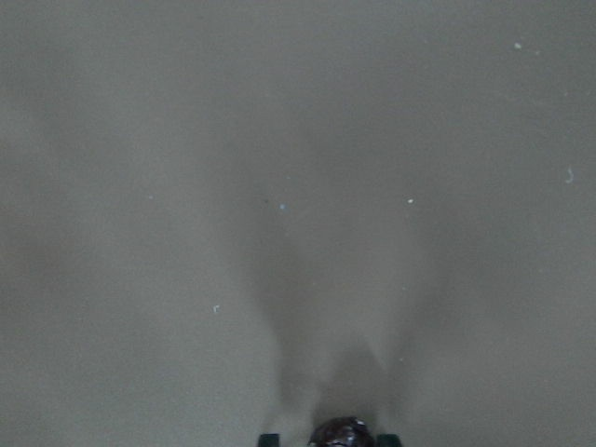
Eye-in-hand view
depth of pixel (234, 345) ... 6.6 inches
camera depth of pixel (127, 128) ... 6.4 inches
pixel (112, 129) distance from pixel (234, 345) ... 3.7 inches
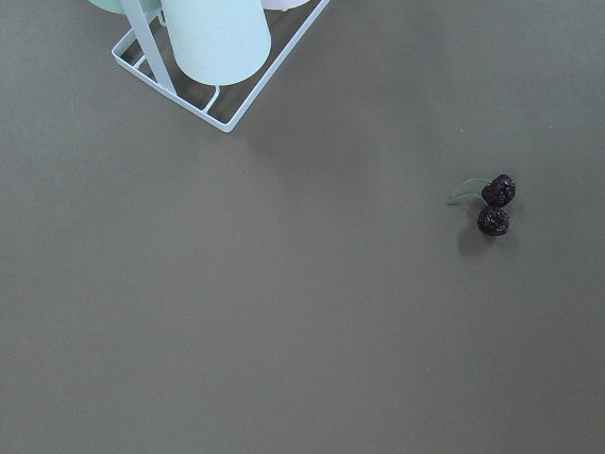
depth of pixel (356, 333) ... 16.1 inches
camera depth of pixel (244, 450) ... 15.1 inches
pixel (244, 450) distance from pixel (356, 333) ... 5.0 inches
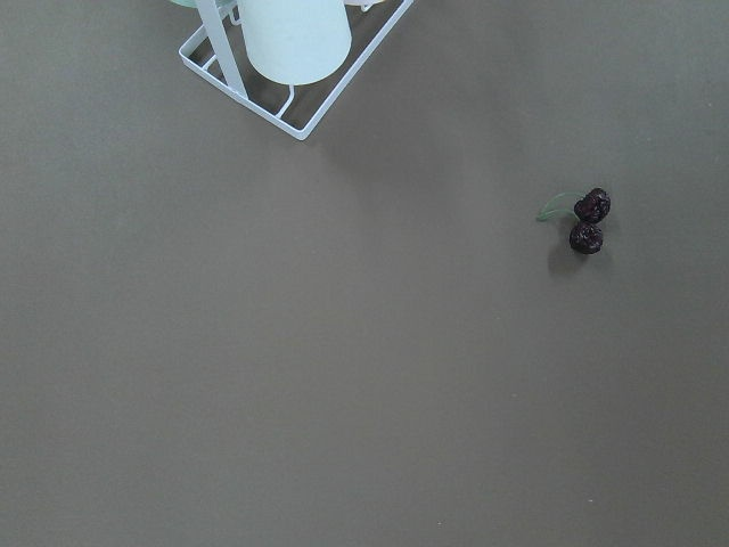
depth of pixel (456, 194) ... 17.4 inches
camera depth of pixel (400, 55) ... 18.6 inches
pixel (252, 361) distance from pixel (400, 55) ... 11.6 inches
